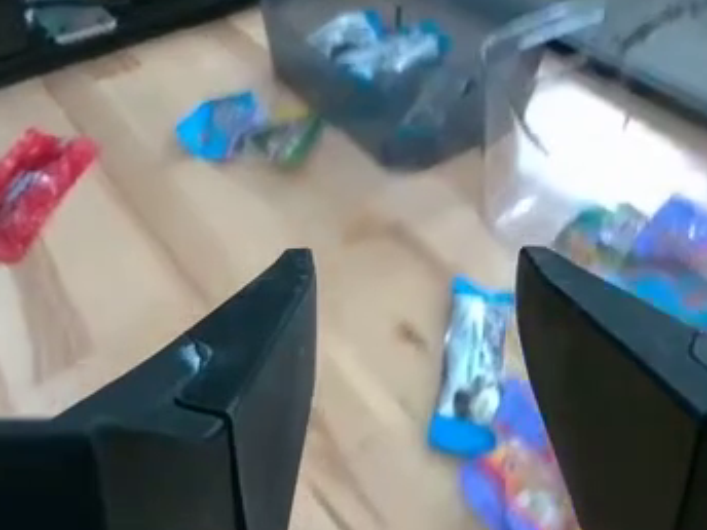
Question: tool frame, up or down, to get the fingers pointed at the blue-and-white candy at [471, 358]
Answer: down

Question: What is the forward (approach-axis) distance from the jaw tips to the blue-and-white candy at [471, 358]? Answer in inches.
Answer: 6.5 in

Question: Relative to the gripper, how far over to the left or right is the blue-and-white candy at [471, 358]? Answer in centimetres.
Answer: 3.6 cm to the right

